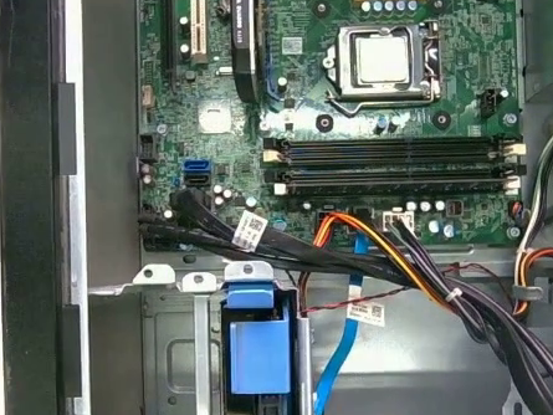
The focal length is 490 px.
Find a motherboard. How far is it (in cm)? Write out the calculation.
Location: (310, 91)
Opposite edges: (141, 104), (520, 104)
Size in pixels = 520 - 141 = 379 px
Real size ≈ 24.4 cm
Depth = focal length · real size / size in pixels = 490 · 24.4 / 379 = 31.5 cm
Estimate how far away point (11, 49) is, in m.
0.16
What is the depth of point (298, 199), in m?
0.32
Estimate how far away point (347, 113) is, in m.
0.32
